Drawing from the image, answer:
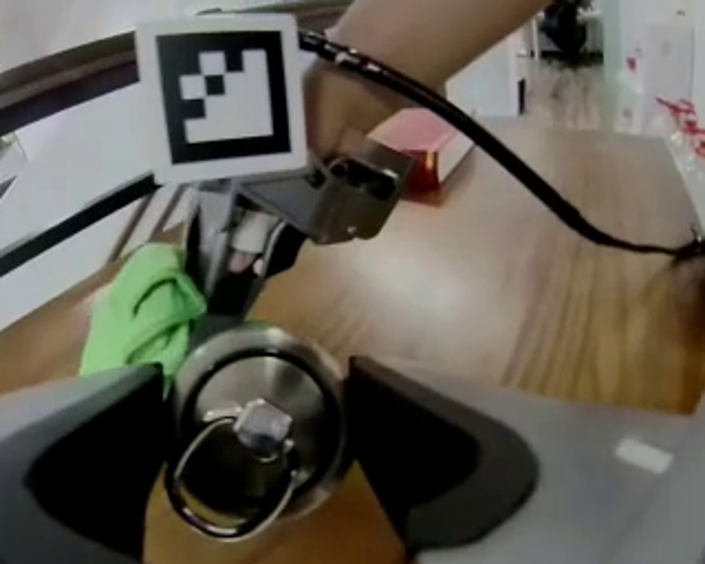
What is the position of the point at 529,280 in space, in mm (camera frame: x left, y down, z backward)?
(-151, 3, -287)

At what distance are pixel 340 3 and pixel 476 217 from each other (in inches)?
25.47

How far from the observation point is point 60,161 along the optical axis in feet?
4.055

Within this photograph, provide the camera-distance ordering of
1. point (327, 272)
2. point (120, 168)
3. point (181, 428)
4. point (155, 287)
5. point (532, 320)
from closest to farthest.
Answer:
point (181, 428) → point (155, 287) → point (532, 320) → point (327, 272) → point (120, 168)

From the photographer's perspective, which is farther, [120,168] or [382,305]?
[120,168]

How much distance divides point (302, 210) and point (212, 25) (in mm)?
87

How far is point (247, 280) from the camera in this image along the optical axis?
0.555ft

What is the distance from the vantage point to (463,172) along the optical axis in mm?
446

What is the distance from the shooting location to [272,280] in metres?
0.320

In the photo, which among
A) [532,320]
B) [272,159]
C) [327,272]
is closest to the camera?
[272,159]

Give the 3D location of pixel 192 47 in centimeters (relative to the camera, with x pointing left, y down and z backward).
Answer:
(5.5, -8.7, -9.2)

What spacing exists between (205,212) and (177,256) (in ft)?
0.118

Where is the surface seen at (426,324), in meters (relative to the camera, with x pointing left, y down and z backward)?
(-0.056, 0.033, -0.267)

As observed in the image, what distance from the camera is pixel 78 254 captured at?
1457 millimetres

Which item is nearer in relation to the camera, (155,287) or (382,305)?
(155,287)

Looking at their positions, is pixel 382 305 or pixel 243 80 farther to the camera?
pixel 382 305

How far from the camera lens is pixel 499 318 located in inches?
10.36

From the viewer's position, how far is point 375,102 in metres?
0.159

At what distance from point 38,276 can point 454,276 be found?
6.639ft

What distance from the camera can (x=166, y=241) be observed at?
39.5 cm

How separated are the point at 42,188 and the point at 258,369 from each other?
6.489ft

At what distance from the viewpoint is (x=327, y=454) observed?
112 millimetres

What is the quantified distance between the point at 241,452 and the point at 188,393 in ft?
0.082
